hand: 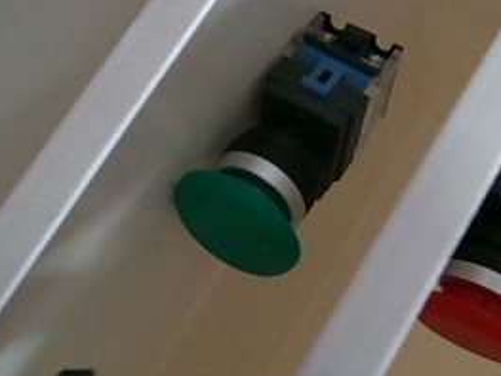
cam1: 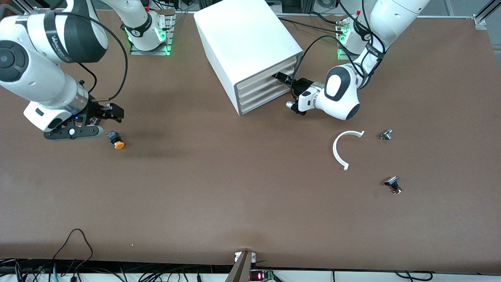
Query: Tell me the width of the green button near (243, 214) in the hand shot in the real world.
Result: 3.8 cm
